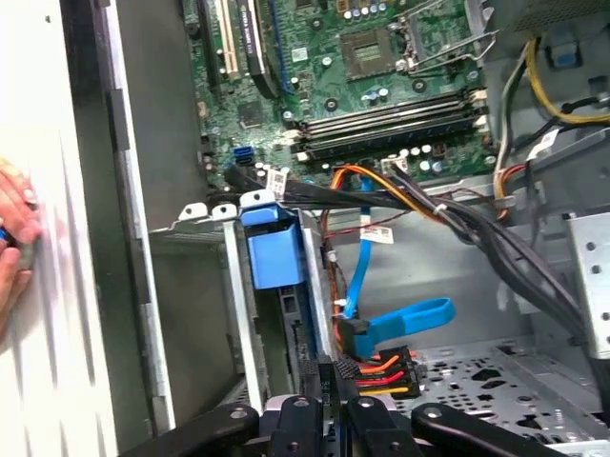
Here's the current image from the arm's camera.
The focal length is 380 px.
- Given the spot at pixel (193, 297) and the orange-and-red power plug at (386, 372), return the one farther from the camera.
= spot at pixel (193, 297)
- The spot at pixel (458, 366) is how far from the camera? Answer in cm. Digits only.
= 29.8
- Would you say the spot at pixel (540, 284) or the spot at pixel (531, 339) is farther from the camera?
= spot at pixel (531, 339)
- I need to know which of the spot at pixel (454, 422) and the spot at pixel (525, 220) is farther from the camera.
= spot at pixel (525, 220)
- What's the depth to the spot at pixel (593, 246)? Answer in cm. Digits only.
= 16.1
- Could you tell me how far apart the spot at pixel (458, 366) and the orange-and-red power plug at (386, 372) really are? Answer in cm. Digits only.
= 15.0
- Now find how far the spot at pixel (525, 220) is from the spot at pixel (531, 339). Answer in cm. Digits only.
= 10.9
